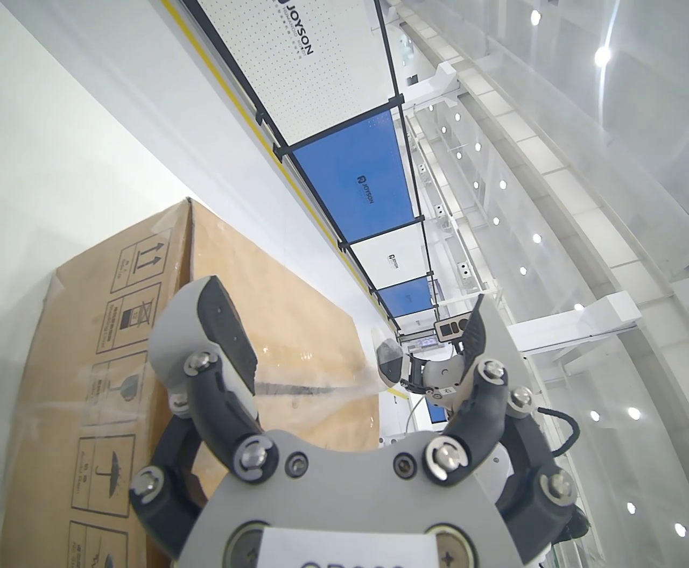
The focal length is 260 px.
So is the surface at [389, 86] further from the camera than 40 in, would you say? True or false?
true
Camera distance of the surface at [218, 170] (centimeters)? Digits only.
146.9
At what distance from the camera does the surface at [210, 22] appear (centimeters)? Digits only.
151.5
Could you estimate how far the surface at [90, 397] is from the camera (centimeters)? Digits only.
12.7
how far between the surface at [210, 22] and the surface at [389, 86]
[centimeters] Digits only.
129.8
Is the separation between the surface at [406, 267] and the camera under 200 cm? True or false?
false
